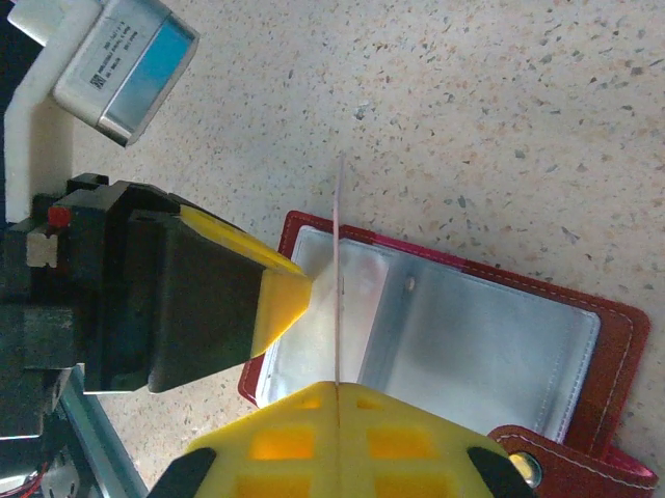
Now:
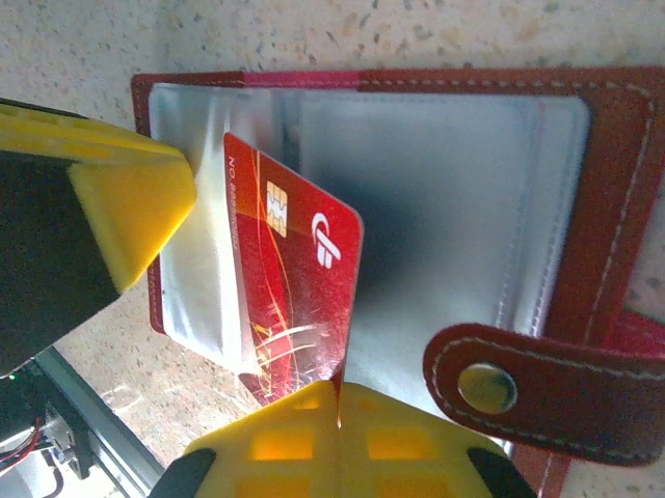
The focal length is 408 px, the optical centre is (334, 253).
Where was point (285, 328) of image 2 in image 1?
hidden
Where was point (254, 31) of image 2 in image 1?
[371, 211]
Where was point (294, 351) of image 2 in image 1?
hidden
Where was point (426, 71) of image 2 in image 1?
[474, 262]
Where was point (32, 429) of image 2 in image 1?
[35, 473]
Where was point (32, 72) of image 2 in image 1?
[188, 185]
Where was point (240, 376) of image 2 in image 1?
hidden
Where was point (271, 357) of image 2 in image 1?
hidden
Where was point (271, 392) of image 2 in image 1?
hidden
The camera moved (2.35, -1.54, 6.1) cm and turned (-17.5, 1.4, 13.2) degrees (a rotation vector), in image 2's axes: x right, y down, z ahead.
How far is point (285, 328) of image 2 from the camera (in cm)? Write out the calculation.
In image 1: hidden, so can't triangulate
Depth by eye ≈ 10.3 cm
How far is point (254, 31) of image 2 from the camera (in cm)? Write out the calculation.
In image 1: (371, 211)
Lens distortion: small
Corrected for the turn = (371, 211) rotated by (17.5, -1.4, -13.2) degrees = (337, 71)
Shift in x = 337 − 254 = 83 px
Pixels from centre = 337 − 334 = 3 px
Depth = (focal length × move right − pixels from centre × move ahead) / shift = (408 × 2.35 − 3 × 6.1) / 83 = (958.8 − 18.3) / 83 = 940.5 / 83 = 11.3 cm
